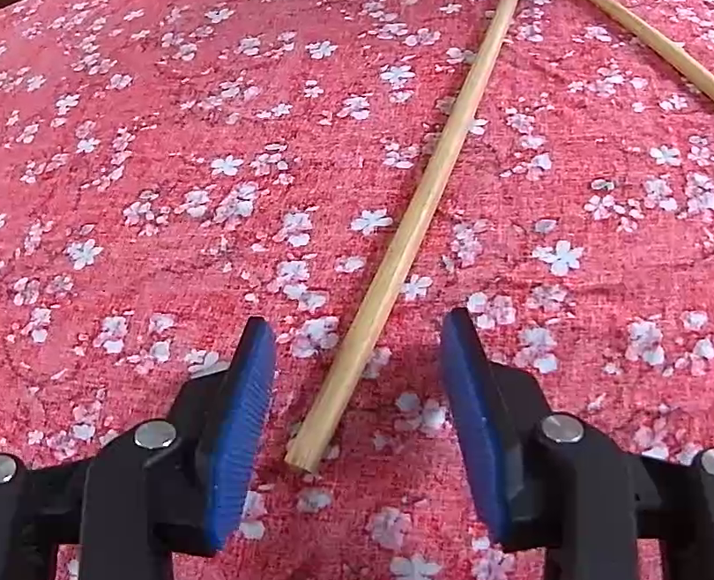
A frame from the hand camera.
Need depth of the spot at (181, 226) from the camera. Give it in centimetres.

15.9 centimetres.

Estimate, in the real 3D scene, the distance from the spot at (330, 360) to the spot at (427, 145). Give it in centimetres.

7.4 centimetres.

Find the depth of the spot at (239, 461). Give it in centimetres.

8.7 centimetres.

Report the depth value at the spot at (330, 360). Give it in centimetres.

13.3 centimetres.

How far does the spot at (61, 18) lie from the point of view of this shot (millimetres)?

246 millimetres.

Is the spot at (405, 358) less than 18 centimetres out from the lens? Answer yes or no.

Yes.

